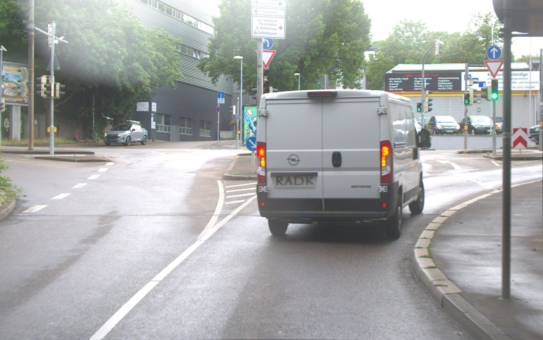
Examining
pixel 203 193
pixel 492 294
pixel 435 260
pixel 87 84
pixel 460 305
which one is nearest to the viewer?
pixel 460 305

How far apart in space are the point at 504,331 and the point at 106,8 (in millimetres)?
65044

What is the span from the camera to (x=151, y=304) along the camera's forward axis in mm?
9201

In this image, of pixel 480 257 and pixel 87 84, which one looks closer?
pixel 480 257

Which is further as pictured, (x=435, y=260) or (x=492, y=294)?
(x=435, y=260)

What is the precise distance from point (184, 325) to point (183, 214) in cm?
982

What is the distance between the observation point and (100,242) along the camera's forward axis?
13950 millimetres

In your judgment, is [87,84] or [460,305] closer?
[460,305]

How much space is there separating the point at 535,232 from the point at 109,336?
27.2 feet

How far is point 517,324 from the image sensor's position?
7.63m

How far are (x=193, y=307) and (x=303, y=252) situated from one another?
445 centimetres

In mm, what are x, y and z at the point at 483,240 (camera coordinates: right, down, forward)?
(2926, 1011, 13287)

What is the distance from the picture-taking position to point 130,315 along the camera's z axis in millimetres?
8615

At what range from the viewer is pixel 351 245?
13.8 metres

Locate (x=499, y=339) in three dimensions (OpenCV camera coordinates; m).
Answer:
(1.69, 1.26, 7.13)

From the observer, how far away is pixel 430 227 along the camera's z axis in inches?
640

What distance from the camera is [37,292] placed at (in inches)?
387

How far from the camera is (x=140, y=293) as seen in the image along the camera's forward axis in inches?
387

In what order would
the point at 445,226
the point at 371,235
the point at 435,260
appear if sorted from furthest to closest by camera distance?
the point at 445,226 → the point at 371,235 → the point at 435,260

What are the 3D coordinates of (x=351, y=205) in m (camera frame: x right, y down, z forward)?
(1.15, 0.54, 13.58)

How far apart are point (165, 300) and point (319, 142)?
16.3 ft

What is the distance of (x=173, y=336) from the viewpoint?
7816mm

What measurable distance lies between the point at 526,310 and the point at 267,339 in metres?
2.32
